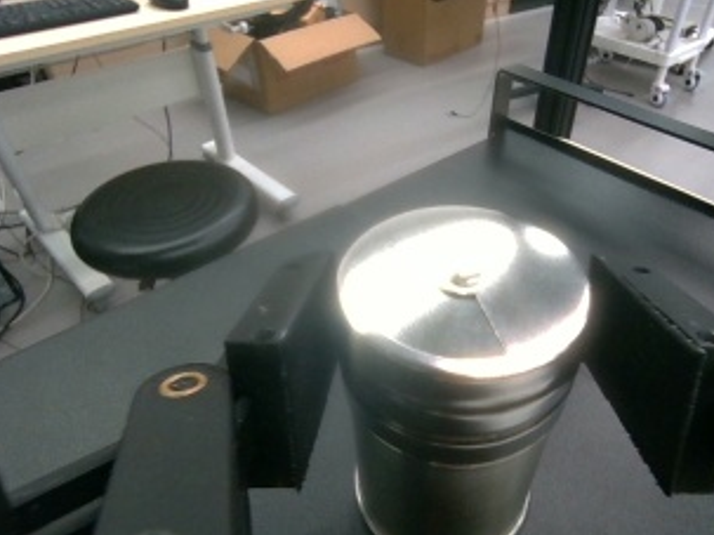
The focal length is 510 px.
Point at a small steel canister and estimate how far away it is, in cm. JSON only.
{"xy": [463, 291], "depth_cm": 7.6}
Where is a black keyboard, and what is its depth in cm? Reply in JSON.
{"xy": [8, 20], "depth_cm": 94.3}
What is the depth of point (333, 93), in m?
2.273
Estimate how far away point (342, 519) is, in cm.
12.8
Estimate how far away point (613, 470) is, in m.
0.139
